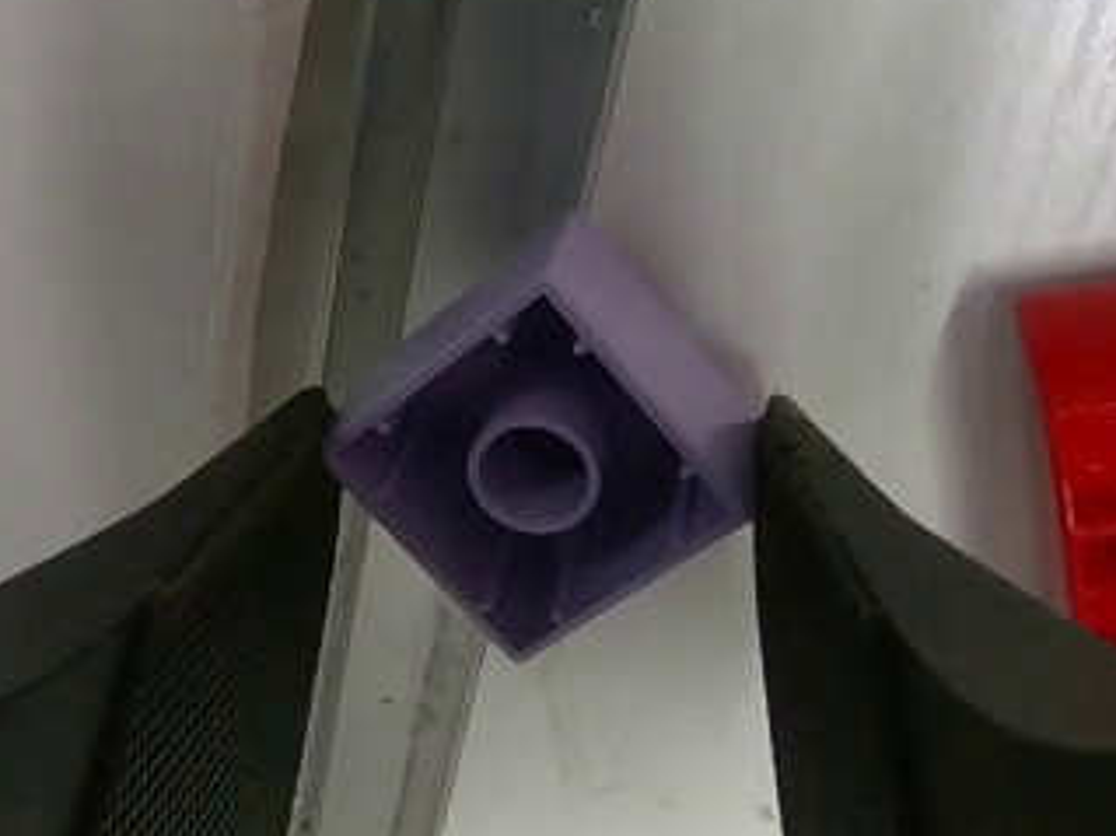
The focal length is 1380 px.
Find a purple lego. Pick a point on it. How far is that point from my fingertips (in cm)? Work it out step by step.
Where the fingertips would meet: pixel (544, 428), depth ≈ 14.9 cm
Purple lego: pixel (551, 445), depth ≈ 14.5 cm
Ahead = object depth − fingertip depth = 14.5 − 14.9 = -0.4 cm
Right of the fingertips ≈ 0.1 cm
Down from the fingertips ≈ 0.1 cm
Total distance = √(ahead² + right² + down²) = √((-0.4)² + 0.1² + 0.1²) = 0.4 cm
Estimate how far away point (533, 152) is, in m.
0.145
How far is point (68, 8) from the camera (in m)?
0.137
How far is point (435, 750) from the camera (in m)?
0.179
